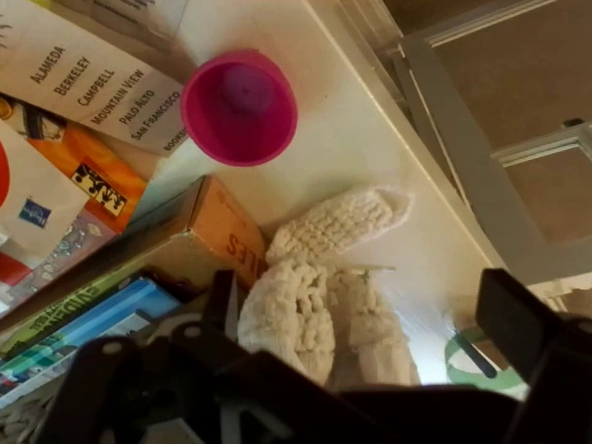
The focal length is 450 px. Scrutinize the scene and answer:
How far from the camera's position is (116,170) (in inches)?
10.66

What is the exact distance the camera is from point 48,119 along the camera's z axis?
0.760 feet

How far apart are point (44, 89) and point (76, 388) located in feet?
0.557

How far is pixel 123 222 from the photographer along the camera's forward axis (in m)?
0.262

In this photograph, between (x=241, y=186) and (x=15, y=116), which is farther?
(x=241, y=186)

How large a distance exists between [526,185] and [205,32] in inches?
23.25

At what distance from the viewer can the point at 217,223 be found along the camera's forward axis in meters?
0.274

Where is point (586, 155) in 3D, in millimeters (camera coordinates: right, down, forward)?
(407, -93, 656)

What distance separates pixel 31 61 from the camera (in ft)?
0.645

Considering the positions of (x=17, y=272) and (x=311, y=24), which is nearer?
(x=17, y=272)

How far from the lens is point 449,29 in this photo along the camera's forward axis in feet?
3.708

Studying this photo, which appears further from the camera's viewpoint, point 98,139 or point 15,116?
point 98,139

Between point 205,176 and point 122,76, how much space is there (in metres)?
0.086

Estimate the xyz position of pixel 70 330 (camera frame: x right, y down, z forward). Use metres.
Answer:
(-0.152, 0.074, 0.298)

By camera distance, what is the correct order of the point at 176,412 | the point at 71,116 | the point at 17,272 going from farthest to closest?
the point at 71,116 → the point at 17,272 → the point at 176,412

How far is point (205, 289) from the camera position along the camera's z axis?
0.281m

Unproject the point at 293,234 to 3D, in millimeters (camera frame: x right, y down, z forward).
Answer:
(-2, 9, 318)

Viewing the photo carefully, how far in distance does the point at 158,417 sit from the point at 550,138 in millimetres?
732

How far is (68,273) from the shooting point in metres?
0.307

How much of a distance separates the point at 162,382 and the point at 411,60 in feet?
3.639

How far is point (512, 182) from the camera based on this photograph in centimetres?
69.0

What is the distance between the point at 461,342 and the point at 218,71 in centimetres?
25.4

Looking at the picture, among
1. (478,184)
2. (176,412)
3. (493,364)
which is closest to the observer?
(176,412)
